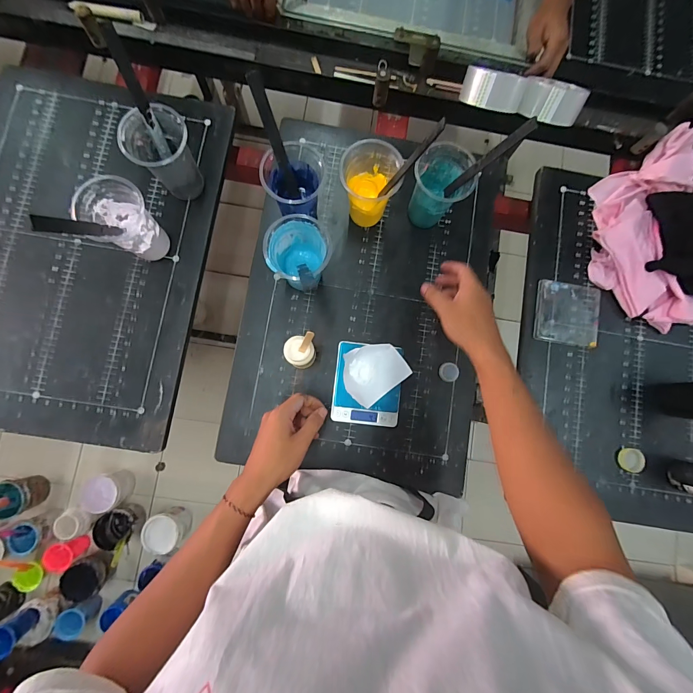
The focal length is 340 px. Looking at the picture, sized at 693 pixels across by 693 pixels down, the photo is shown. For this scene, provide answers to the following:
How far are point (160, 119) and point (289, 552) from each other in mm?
574

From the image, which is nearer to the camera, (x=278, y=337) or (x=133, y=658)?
(x=133, y=658)

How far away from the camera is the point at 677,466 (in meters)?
0.530

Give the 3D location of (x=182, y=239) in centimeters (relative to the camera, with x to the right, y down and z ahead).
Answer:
(-27.2, -17.8, 55.5)

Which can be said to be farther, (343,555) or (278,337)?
(278,337)

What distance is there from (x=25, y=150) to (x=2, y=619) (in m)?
1.401

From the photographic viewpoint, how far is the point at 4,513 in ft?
3.605

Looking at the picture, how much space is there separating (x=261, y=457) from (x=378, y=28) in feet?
2.486

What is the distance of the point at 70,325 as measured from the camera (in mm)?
529

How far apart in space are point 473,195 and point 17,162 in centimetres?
76.1

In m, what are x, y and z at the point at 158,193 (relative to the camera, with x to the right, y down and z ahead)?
(-0.312, -0.254, 0.555)

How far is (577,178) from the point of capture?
0.603 meters

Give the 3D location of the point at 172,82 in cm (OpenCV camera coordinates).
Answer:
(-68.8, -104.5, 132.7)

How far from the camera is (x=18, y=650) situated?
1.016 m

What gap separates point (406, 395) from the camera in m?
0.549

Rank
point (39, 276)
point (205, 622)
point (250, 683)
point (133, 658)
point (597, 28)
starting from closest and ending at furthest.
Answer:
1. point (250, 683)
2. point (205, 622)
3. point (133, 658)
4. point (39, 276)
5. point (597, 28)

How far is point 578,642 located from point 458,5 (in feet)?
3.125

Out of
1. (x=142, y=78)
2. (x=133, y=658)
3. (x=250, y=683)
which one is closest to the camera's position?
(x=250, y=683)

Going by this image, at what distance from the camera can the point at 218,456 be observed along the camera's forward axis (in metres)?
0.520

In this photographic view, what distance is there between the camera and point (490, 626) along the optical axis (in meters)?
0.232

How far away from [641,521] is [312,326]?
1.987ft

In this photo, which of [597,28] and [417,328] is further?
[597,28]

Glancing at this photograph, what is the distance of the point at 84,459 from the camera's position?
1.246m
